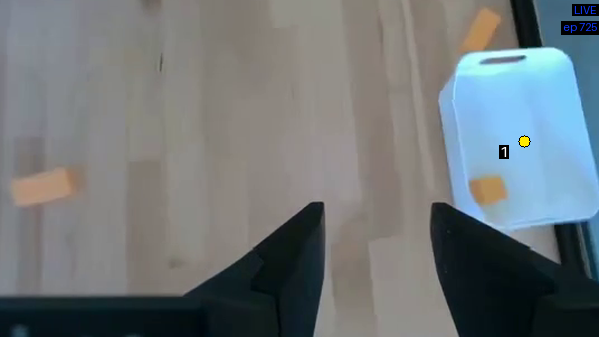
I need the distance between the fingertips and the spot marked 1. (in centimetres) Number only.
44.5
